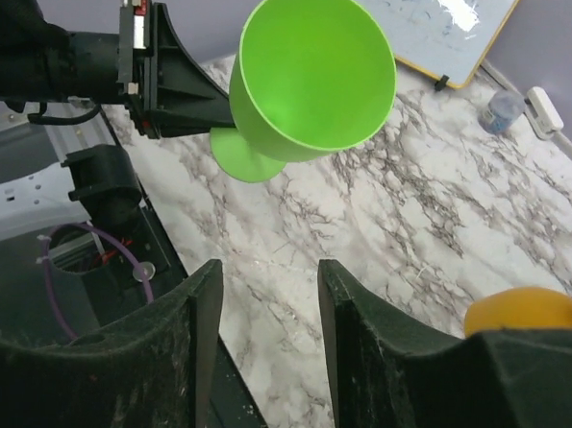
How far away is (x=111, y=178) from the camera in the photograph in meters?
0.439

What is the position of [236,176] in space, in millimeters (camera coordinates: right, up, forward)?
(-44, 33, 335)

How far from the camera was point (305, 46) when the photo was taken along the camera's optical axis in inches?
8.75

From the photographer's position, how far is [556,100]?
0.721m

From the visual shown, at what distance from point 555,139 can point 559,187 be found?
114 millimetres

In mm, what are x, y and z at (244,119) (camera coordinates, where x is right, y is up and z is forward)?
(-22, 51, 204)

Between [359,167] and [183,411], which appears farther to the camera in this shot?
[359,167]

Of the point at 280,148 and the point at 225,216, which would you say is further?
the point at 225,216

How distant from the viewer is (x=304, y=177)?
0.628 m

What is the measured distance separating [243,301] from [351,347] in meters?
0.459

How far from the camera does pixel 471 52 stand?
710mm

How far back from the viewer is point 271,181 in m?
0.618

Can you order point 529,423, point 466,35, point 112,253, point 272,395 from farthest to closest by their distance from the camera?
point 466,35 > point 112,253 > point 272,395 > point 529,423

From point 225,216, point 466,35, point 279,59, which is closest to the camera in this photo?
point 279,59

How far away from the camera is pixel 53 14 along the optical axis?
0.555 m

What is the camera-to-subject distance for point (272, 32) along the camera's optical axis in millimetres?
204

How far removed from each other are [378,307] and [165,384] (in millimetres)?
52

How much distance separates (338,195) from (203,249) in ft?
0.761

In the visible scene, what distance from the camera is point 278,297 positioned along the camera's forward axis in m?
0.535

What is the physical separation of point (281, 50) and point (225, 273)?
14.89 inches

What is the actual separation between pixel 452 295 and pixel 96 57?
533mm

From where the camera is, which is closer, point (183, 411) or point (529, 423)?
point (529, 423)

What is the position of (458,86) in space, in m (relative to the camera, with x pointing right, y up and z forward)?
(0.328, 0.243, 0.717)
